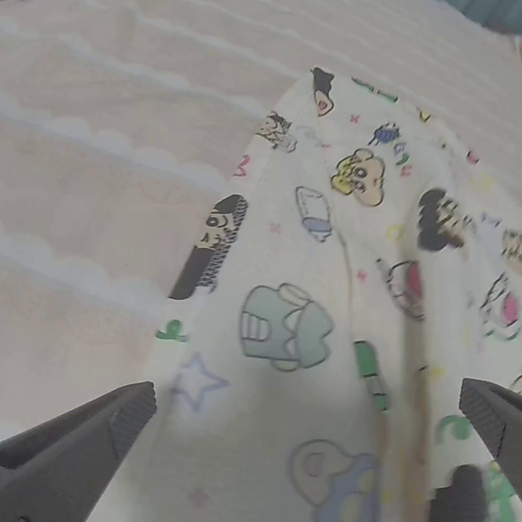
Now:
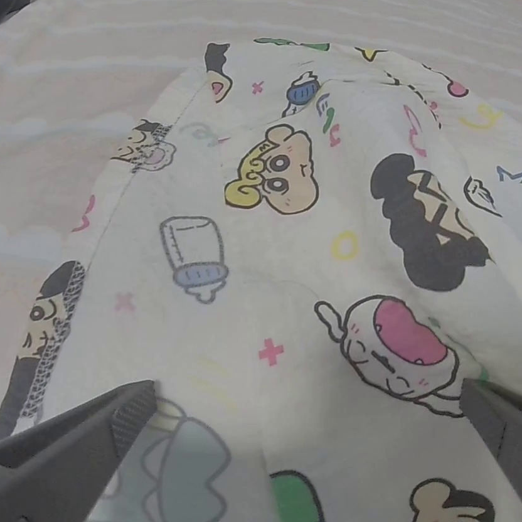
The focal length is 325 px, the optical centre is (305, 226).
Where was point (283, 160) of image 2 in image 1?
[363, 171]
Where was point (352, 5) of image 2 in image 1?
[405, 58]
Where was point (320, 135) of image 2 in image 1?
[393, 165]
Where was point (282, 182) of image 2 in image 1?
[362, 184]
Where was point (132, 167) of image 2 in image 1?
[272, 145]
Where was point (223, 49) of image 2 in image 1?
[329, 78]
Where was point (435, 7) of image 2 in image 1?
[464, 75]
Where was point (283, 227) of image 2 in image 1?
[363, 211]
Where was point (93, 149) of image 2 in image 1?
[237, 120]
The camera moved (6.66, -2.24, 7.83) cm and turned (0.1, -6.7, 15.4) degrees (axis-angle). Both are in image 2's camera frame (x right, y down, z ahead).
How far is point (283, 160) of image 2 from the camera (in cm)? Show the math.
Match in image 1: (363, 171)
Lens distortion: small
Corrected for the turn = (363, 171) rotated by (-0.1, 6.7, -15.4) degrees = (385, 151)
Parallax in x = 385 - 283 = 102 px
Pixels from centre = 385 - 305 = 80 px
Depth = (focal length * move right - pixels from centre * move ahead) / parallax = (325 * 6.66 - 80 * 7.83) / 102 = (2164.5 - 626.4) / 102 = 1538.1 / 102 = 15.1 cm
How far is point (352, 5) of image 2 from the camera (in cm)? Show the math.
Match in image 1: (405, 58)
Lens distortion: too large to triangulate
Depth by eye: about 31.8 cm
